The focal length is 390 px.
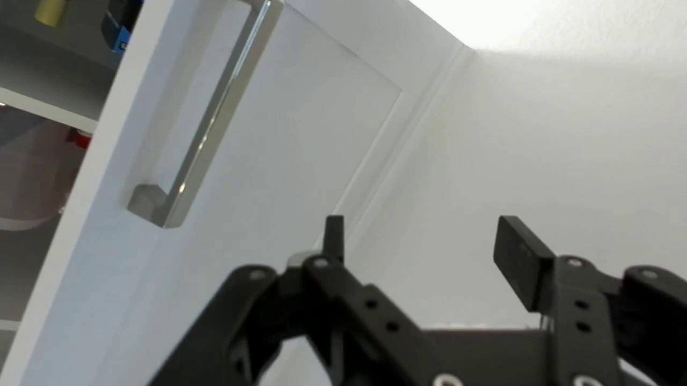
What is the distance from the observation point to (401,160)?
57.1 cm

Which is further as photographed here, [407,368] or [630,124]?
[630,124]

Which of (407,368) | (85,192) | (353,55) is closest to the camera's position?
(407,368)

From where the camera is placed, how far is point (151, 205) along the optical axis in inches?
8.70

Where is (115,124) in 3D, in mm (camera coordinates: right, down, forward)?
(-117, -35, 199)

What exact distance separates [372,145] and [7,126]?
46.8 cm

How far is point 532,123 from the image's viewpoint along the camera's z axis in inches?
16.97

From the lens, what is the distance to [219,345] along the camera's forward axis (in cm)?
8.7

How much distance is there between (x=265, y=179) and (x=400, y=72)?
0.225m

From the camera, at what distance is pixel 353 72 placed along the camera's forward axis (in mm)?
497

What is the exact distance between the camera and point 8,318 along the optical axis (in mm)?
486

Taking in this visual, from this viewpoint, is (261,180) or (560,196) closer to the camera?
(560,196)

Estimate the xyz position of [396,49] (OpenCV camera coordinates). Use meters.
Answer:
(0.063, -0.182, 0.496)

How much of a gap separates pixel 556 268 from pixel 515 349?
41mm

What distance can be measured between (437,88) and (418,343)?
508mm

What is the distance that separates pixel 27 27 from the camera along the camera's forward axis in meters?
0.559

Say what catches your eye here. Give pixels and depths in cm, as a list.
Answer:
- shelf (48, 110): 40.9 cm
- white panelled door (301, 112): 50.0 cm

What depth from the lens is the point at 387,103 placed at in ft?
1.730
